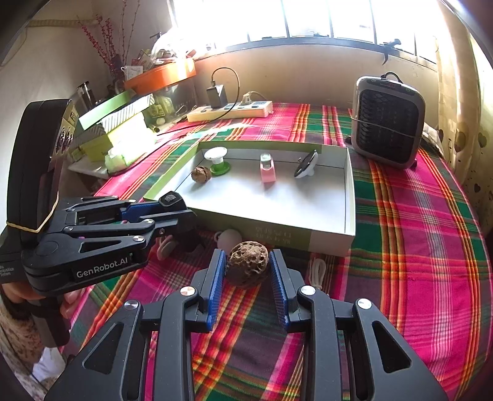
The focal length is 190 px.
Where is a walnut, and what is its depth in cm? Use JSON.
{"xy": [247, 270], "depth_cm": 10.4}
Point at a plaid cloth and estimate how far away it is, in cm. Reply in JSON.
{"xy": [406, 229], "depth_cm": 15.9}
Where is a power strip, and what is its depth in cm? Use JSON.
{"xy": [257, 109], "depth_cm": 43.1}
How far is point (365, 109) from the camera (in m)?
0.207
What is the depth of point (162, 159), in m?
0.376
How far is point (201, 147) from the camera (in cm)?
31.5
